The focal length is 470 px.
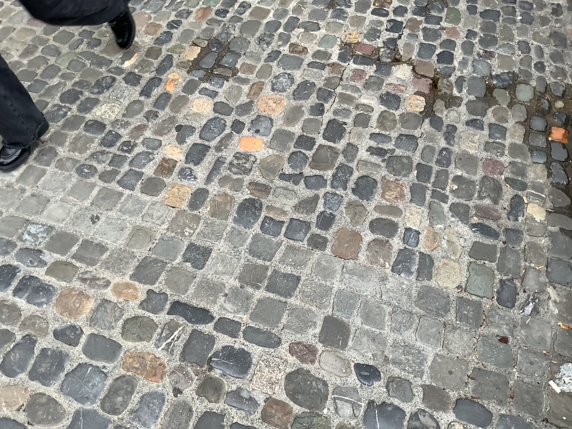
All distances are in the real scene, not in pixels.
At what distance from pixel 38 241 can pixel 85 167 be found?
35 cm

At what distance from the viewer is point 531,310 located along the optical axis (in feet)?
5.00

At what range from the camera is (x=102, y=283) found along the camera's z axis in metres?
1.54

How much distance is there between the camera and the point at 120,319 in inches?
57.8

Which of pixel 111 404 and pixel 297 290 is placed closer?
pixel 111 404

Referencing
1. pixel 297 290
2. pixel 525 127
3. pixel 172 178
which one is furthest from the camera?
pixel 525 127

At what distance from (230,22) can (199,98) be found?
0.58m

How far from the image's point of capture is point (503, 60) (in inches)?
88.2

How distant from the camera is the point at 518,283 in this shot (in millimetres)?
1576

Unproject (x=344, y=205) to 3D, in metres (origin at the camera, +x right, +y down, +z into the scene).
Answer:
(0.23, -0.03, 1.74)

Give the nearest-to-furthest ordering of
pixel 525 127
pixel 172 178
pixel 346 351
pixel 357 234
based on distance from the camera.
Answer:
pixel 346 351
pixel 357 234
pixel 172 178
pixel 525 127

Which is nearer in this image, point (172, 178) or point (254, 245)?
point (254, 245)

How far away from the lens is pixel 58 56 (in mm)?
2230

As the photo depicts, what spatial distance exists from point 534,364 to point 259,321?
2.75ft

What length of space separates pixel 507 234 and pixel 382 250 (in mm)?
455

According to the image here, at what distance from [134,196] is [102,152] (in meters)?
0.28

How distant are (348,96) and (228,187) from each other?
28.2 inches

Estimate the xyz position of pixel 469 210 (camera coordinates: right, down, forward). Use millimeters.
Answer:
(687, -18, 1731)

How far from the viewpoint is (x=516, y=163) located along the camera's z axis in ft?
6.14

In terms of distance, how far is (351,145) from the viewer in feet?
6.26

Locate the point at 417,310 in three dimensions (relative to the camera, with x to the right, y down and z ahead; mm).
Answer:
(437, 305, 1514)

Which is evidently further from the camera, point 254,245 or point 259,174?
point 259,174

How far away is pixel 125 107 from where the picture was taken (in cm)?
203
